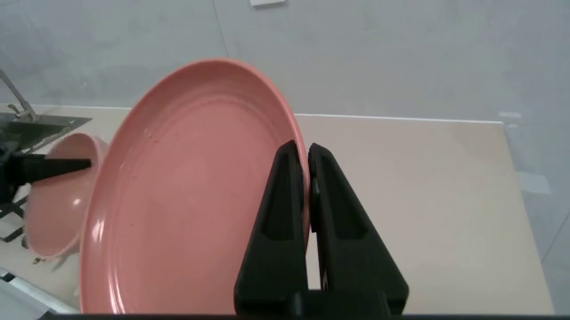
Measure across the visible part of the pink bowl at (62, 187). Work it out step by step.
True span ≈ 14.5 cm
Endpoints: (44, 256), (78, 133)
Apparent span = √((78 - 44)² + (256 - 133)²) = 128 px
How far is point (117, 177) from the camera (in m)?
0.193
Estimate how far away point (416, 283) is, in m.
0.352
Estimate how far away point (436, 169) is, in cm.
50.4
